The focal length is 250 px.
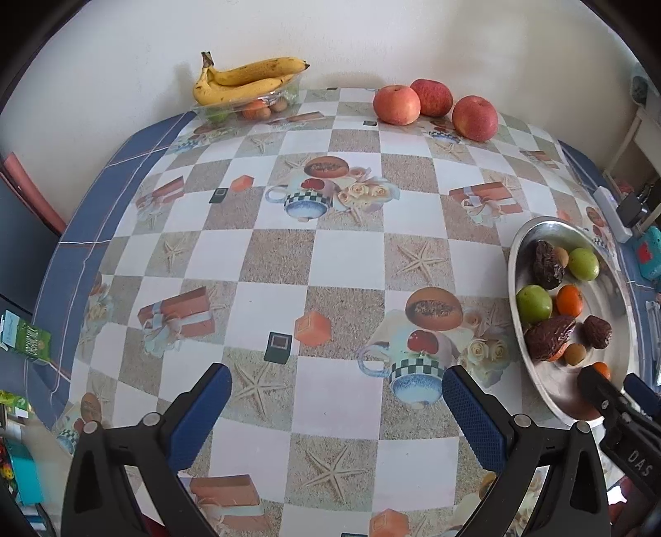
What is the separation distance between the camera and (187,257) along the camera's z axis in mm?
239

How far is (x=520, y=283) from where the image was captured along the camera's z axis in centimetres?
20.7

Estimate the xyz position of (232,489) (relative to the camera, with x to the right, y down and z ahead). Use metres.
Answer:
(-0.082, 0.160, 0.146)

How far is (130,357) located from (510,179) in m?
0.507

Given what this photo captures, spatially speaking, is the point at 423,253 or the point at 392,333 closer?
the point at 392,333

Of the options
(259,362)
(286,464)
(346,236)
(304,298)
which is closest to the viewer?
(286,464)

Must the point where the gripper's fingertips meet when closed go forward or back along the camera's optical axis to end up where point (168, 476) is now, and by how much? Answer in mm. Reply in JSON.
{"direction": "back", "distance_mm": 90}

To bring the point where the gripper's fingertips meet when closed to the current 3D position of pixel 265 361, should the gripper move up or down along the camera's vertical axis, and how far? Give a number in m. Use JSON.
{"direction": "down", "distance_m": 0.022}

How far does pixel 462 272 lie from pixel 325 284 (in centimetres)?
12.9

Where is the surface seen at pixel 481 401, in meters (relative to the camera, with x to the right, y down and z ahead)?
(0.054, 0.040, 0.075)

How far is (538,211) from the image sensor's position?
9.51 inches

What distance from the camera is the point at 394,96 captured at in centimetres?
27.5

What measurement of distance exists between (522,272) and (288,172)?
0.941ft

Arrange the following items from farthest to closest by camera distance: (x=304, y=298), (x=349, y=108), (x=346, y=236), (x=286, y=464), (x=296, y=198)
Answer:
(x=349, y=108)
(x=296, y=198)
(x=346, y=236)
(x=304, y=298)
(x=286, y=464)

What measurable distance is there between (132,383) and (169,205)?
0.227m

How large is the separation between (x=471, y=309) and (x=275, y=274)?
0.180m

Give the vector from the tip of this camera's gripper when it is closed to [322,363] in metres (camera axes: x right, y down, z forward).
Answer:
(-0.010, 0.021, 0.060)

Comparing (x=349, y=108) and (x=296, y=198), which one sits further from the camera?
(x=349, y=108)

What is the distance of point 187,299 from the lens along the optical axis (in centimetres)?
21.8

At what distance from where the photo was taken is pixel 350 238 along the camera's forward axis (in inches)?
9.35

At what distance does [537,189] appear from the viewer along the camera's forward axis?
0.254 metres

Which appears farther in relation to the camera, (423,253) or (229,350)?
(423,253)

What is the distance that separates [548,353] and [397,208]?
20.0cm

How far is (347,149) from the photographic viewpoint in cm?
28.7

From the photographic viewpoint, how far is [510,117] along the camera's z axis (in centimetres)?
33.7

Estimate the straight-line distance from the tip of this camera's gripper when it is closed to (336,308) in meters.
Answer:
0.081

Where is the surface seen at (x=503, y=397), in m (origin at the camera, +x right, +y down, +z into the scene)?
(0.144, 0.091, 0.168)
